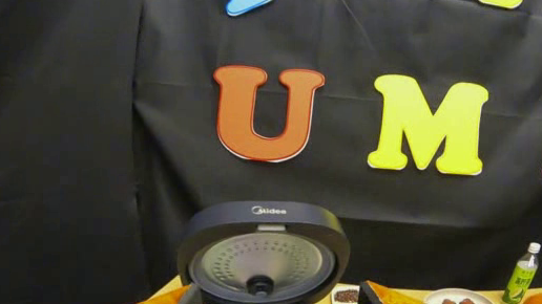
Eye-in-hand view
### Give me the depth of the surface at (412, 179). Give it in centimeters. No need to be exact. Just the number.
84

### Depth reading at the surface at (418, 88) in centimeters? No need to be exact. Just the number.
82

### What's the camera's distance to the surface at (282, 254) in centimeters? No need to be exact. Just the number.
40

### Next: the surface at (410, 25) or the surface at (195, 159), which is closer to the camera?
surface at (410, 25)

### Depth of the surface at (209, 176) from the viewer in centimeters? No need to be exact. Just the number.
96

